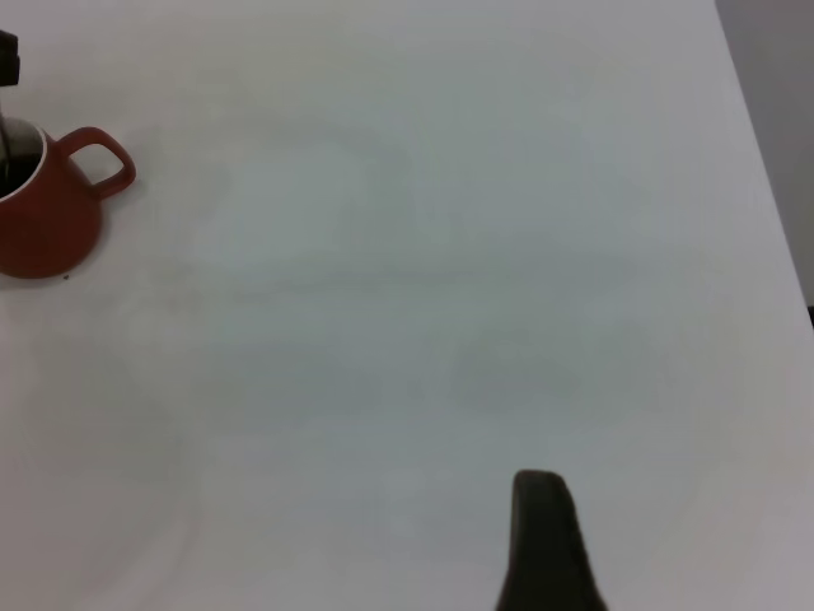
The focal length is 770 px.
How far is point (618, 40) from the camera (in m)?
0.673
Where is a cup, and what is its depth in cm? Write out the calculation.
Position in the image: (51, 224)
Edge pixels: (68, 134), (68, 271)
Size in the image = 271 - 134 = 137 px
True size ≈ 9.9 cm
Distance from the camera = focal length · true size / size in the image = 770 · 9.9 / 137 = 55.6 cm
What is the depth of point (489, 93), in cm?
64.8
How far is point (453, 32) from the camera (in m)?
0.685
